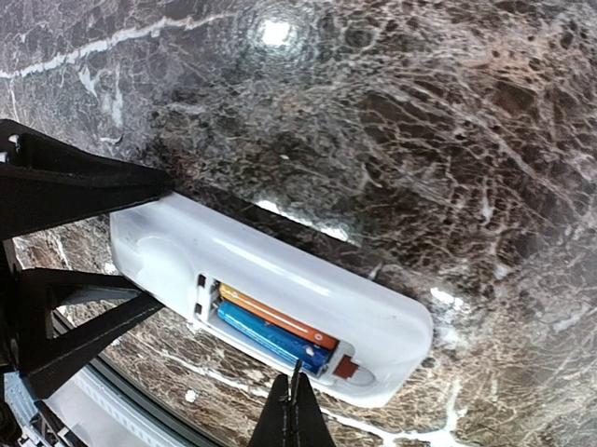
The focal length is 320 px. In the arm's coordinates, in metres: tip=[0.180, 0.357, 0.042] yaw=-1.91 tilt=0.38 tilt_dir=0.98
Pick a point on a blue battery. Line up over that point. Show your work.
Blue battery: pixel (286, 345)
Spot straight below the gripper: (300, 368)
Offset right in the picture ≈ -0.005 m
Offset up in the picture ≈ 0.010 m
Picture right, in the arm's axes = (cos(yaw), sin(yaw)) = (cos(-1.91), sin(-1.91)) = (-0.333, -0.943)
Picture up, in the arm's axes = (-sin(yaw), cos(yaw)) = (0.943, -0.333)
Move = offset right × picture right + offset up × picture up = -0.005 × (-0.333, -0.943) + 0.010 × (0.943, -0.333) = (0.011, 0.001) m
New position = tip + move = (0.180, 0.357) + (0.011, 0.001) = (0.191, 0.358) m
Length of the move = √(0.011² + 0.001²) = 0.011 m
Lined up to begin with (within 0.02 m)? 0.011 < 0.02, so yes
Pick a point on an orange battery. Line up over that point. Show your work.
Orange battery: pixel (229, 293)
Spot straight below the gripper: (300, 368)
Offset right in the picture ≈ -0.026 m
Offset up in the picture ≈ 0.024 m
Picture right, in the arm's axes = (cos(yaw), sin(yaw)) = (cos(-1.91), sin(-1.91)) = (-0.333, -0.943)
Picture up, in the arm's axes = (-sin(yaw), cos(yaw)) = (0.943, -0.333)
Move = offset right × picture right + offset up × picture up = -0.026 × (-0.333, -0.943) + 0.024 × (0.943, -0.333) = (0.031, 0.017) m
New position = tip + move = (0.180, 0.357) + (0.031, 0.017) = (0.211, 0.374) m
Length of the move = √(0.031² + 0.017²) = 0.035 m
Lined up to begin with (within 0.02 m)? 0.035 ≥ 0.02, so no
